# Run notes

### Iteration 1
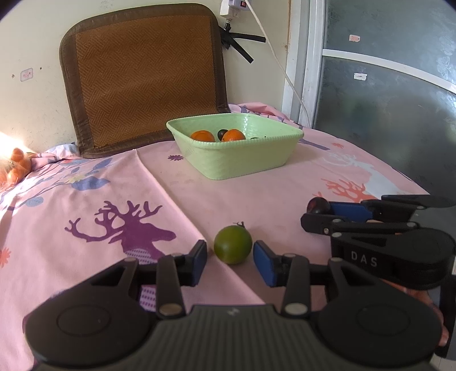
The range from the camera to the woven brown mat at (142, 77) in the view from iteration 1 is 388 mm.

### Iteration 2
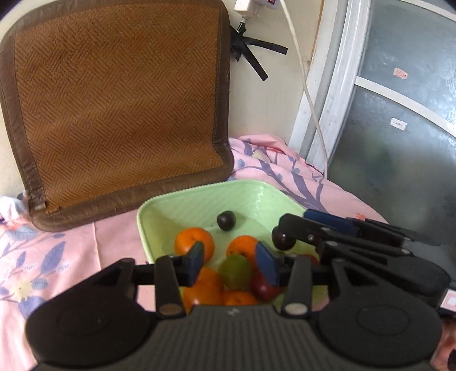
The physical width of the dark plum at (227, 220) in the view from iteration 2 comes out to 24 mm.
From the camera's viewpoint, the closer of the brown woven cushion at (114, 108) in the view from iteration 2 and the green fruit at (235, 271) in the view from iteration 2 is the green fruit.
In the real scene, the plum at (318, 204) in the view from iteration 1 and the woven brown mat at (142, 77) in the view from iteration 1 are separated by 438 mm, point to point.
